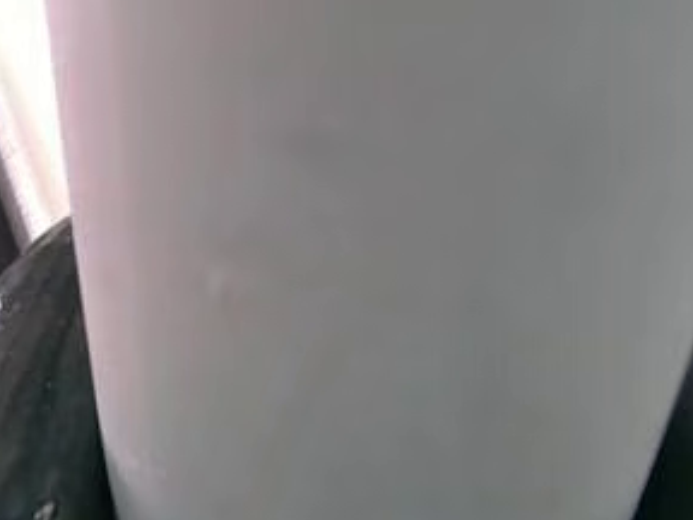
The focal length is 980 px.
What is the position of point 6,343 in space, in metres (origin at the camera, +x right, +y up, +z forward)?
(-0.023, -0.006, 0.064)

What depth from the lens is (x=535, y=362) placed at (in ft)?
0.18

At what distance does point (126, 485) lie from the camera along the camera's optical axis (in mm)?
64

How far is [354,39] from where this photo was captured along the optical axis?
2.00 inches

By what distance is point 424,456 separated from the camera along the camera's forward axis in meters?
0.06

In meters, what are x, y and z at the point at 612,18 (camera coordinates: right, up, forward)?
(0.014, 0.013, 0.051)

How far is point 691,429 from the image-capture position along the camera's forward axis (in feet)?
0.21

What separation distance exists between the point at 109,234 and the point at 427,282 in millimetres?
18

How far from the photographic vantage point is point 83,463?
61 millimetres

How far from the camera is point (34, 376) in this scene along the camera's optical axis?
62mm

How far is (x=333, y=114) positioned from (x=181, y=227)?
0.01 metres

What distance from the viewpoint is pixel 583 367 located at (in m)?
0.06

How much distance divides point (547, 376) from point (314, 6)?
0.94 inches

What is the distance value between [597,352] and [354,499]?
16 mm

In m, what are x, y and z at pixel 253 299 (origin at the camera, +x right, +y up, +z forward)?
(-0.005, -0.002, 0.053)

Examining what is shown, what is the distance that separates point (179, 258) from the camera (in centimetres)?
5.4
